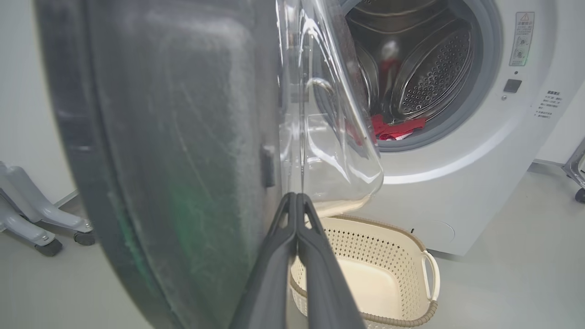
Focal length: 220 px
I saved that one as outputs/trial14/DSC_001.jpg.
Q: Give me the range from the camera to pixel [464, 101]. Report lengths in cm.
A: 37.4cm
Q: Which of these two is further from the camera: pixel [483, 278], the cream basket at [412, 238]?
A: Pixel [483, 278]
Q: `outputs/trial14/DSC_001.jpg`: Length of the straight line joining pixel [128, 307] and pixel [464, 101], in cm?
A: 71.7cm
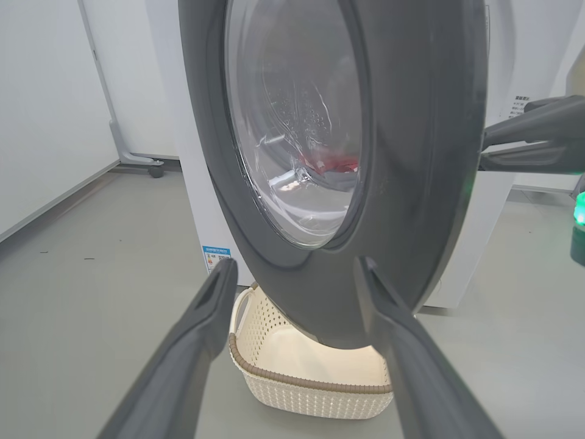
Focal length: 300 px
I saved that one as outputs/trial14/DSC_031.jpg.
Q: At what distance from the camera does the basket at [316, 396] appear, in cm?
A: 34.9cm
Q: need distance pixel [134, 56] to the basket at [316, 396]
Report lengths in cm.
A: 106.0cm
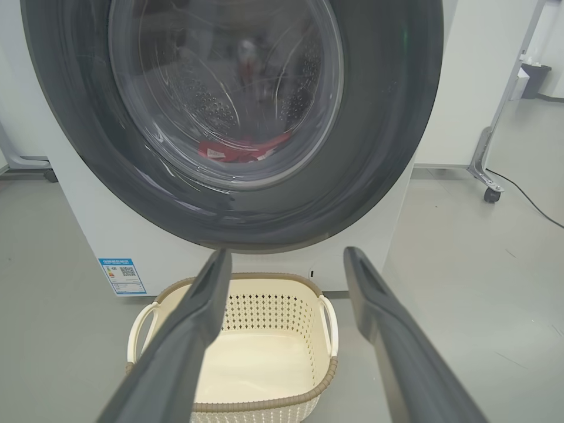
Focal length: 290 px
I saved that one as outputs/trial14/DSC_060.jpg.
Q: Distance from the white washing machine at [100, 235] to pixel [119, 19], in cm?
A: 31.2cm
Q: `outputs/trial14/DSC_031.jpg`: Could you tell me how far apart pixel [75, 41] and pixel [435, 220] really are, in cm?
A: 114.9cm
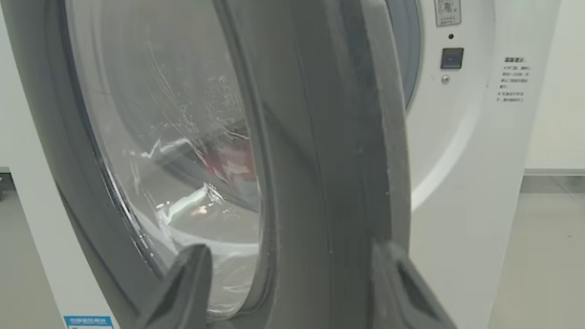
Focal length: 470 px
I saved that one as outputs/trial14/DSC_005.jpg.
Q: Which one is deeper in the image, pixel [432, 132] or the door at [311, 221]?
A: Pixel [432, 132]
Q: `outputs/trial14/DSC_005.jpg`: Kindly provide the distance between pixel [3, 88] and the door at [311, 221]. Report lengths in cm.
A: 41.9cm
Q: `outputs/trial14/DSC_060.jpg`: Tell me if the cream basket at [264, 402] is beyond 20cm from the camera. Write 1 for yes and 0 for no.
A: 1
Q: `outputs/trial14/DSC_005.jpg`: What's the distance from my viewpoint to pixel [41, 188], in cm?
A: 48.0cm
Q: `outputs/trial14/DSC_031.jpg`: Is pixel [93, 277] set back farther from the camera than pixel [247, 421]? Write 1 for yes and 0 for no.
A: 1
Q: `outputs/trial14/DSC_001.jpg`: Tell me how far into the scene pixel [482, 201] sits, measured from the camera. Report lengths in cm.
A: 45.4cm
